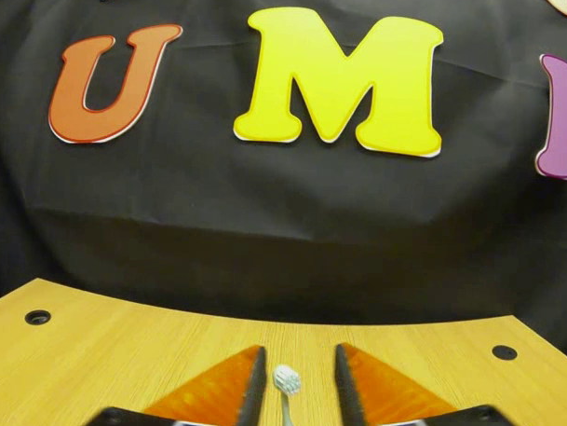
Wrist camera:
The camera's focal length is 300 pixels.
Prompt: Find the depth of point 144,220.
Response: Roughly 18.1 inches.

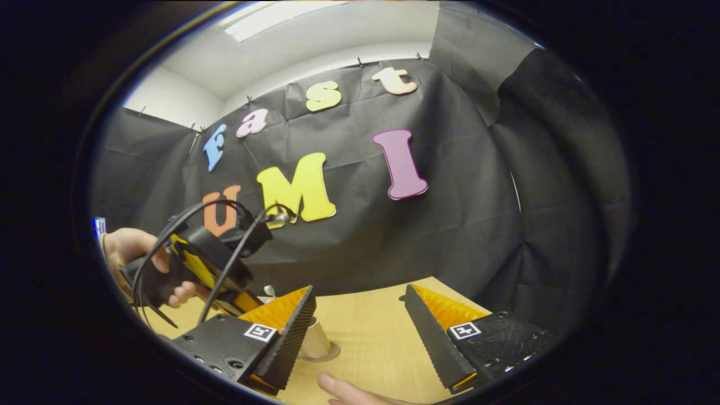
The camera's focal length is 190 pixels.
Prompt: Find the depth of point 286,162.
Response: Roughly 30.1 inches.

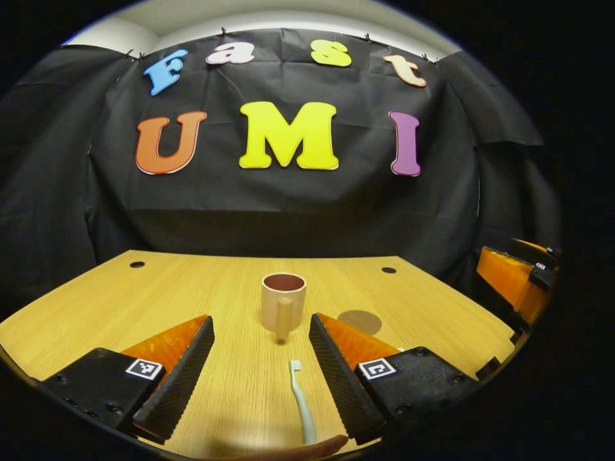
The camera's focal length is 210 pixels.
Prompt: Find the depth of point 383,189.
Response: Roughly 27.7 inches.

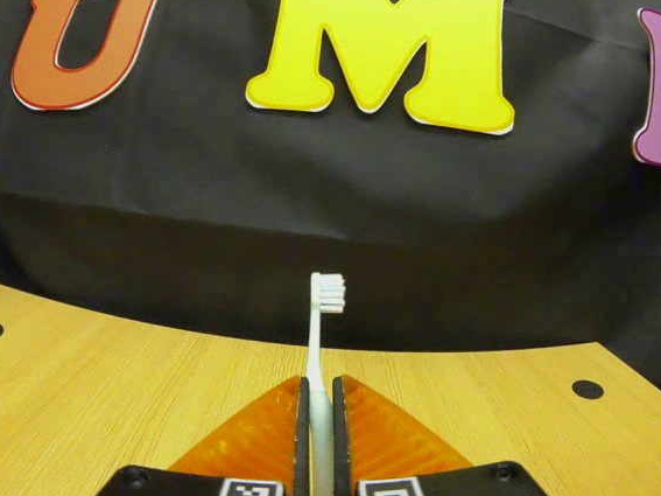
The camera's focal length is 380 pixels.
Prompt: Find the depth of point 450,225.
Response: Roughly 17.3 inches.

